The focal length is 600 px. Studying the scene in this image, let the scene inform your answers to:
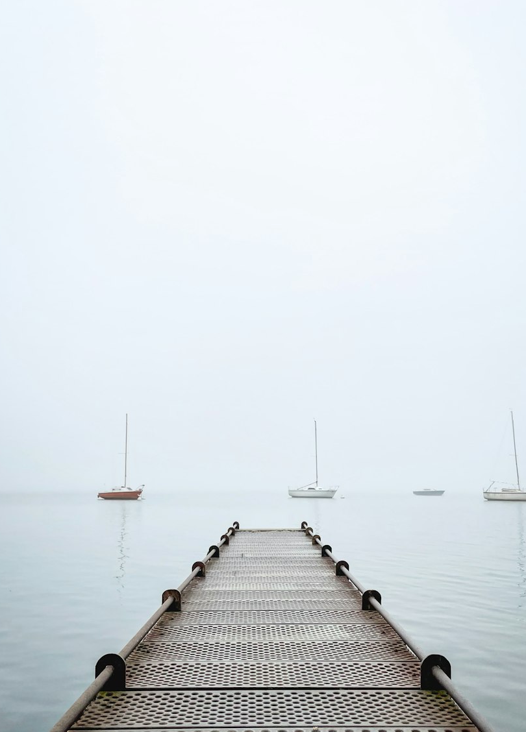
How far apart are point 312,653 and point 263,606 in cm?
252

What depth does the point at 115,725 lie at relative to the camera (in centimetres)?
429

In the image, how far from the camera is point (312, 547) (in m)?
16.5

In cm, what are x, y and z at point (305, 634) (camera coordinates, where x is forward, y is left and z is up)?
(701, -50, -321)

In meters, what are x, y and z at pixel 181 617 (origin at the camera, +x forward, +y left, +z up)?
(7.78, 1.06, -3.33)

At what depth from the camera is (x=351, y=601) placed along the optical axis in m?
8.77

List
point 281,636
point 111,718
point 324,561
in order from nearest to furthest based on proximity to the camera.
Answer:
point 111,718 < point 281,636 < point 324,561

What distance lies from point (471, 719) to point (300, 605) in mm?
4746

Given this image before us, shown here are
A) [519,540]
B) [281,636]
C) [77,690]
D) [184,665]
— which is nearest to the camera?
[184,665]

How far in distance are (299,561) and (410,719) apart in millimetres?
9272

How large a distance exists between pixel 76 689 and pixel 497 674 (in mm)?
6700

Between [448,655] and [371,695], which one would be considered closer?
[371,695]

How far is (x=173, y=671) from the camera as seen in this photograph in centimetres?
553

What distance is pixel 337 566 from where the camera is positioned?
435 inches

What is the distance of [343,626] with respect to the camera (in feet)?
24.0

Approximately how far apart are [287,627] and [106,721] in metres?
3.43

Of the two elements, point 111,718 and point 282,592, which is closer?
point 111,718

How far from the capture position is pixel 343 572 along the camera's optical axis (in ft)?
35.3

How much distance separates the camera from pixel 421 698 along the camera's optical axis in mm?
4845

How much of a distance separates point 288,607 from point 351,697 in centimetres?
369

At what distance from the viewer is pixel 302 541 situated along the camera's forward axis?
18196 millimetres

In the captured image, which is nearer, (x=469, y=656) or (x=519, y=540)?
(x=469, y=656)

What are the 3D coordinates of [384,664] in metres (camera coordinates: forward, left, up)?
(5.76, -1.18, -2.94)
